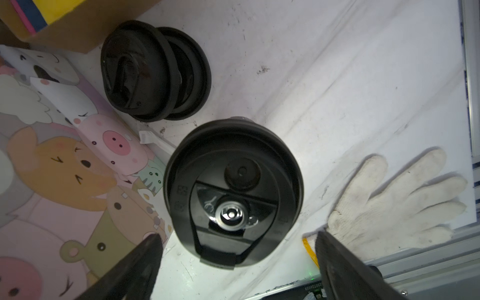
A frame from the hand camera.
[request] how far ahead along the gripper direction is the white glove
[reply] 9.6 cm more.
[request] Estimate the left/right move needed to align the gripper with the white glove.
[reply] Maybe 20.1 cm to the right.
